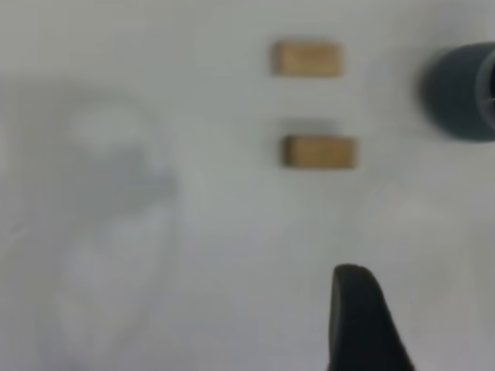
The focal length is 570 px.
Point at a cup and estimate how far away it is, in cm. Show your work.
Pixel: (469, 91)
Edges: (474, 44), (474, 140)
Span in pixels = 140 - 44 = 96 px
True span: about 9.3 cm
Depth = focal length * true span / span in pixels = 570 * 9.3 / 96 = 55.2 cm
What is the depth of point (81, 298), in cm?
50.5
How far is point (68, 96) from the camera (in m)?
0.50
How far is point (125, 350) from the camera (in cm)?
51.4
